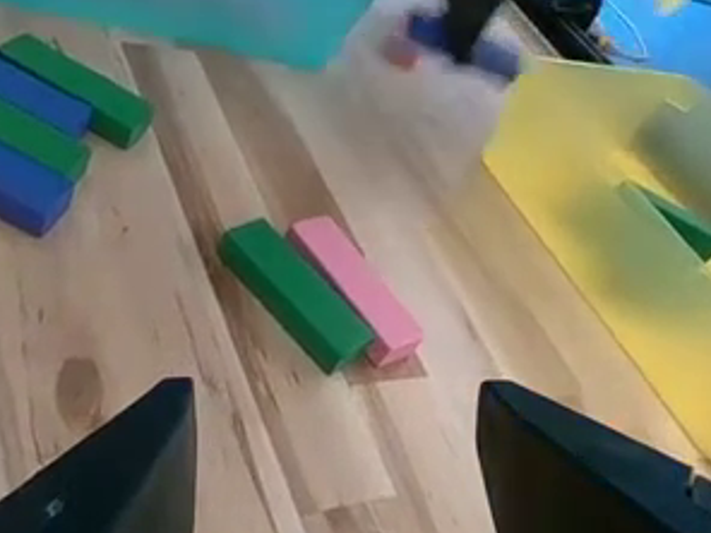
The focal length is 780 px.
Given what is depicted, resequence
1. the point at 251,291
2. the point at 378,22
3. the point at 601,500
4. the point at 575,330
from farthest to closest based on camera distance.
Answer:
the point at 378,22 → the point at 575,330 → the point at 251,291 → the point at 601,500

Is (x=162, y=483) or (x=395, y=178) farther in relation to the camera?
(x=395, y=178)

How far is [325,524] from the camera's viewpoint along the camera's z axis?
273 mm

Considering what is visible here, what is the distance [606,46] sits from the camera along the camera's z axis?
0.729 m

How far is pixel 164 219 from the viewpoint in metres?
0.340

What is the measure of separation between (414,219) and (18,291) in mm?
217

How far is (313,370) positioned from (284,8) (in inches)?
9.36

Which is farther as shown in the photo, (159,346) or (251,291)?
(251,291)

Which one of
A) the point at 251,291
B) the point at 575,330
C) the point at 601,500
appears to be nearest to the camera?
the point at 601,500

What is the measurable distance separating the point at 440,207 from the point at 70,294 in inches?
8.80

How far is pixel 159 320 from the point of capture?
30.1 centimetres

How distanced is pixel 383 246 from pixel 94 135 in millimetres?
150

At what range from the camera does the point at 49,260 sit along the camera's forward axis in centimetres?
29.6

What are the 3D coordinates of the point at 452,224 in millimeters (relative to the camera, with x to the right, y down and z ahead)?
(52, -23, 438)

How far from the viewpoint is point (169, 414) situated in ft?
0.293

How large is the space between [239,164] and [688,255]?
0.224 m

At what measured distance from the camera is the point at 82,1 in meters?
0.409

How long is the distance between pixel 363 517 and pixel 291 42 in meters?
0.302

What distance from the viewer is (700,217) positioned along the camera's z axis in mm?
584

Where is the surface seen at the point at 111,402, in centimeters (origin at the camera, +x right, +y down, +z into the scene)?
(-8.6, 4.8, 26.7)

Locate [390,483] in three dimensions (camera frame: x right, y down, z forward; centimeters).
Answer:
(1.2, 8.3, 29.8)

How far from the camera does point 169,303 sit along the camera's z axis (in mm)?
309

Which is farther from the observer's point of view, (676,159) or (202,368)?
(676,159)
